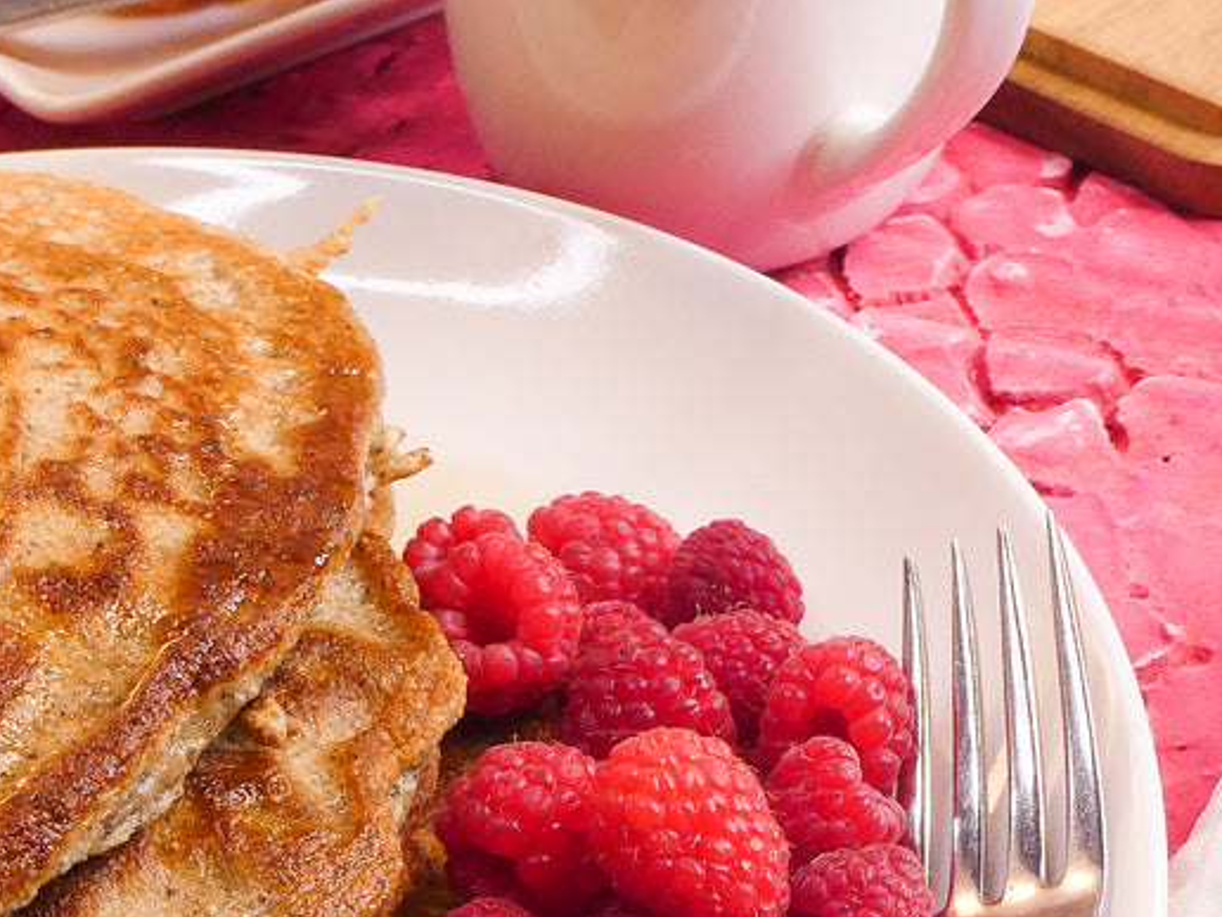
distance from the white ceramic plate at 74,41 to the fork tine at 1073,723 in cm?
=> approximately 20.6 cm
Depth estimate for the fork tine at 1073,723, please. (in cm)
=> approximately 30.3 cm
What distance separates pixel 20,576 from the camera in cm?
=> approximately 29.3 cm
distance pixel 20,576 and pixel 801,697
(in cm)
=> approximately 8.0 cm
